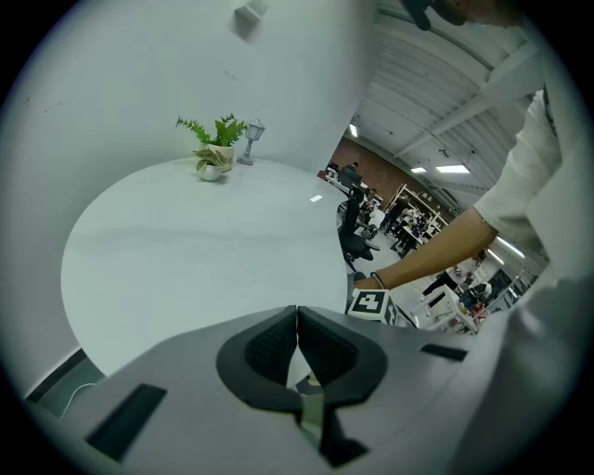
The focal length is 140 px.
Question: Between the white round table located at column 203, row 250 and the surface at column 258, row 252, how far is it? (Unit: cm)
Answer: approximately 8.0 cm

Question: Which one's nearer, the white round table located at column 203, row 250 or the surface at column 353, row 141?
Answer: the white round table located at column 203, row 250

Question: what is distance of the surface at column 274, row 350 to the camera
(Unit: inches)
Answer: approximately 2.7 in

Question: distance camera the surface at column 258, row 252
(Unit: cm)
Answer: approximately 21.3 cm

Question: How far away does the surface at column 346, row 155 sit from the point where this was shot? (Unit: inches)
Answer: approximately 169.8 in

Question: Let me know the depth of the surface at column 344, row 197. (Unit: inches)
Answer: approximately 32.8 in

